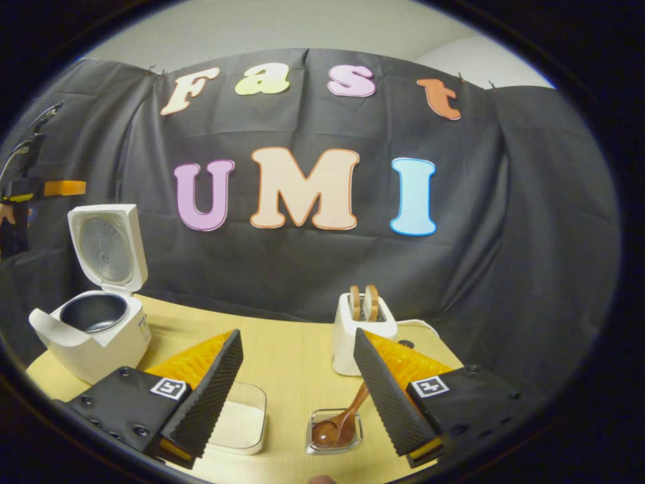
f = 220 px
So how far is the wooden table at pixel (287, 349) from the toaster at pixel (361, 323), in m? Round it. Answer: 0.23 meters
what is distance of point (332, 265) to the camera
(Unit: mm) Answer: 735 millimeters
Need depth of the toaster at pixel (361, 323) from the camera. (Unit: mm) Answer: 420 millimeters
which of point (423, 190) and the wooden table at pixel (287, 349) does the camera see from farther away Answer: point (423, 190)
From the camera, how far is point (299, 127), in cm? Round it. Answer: 68 centimeters
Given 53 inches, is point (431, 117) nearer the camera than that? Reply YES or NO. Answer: YES
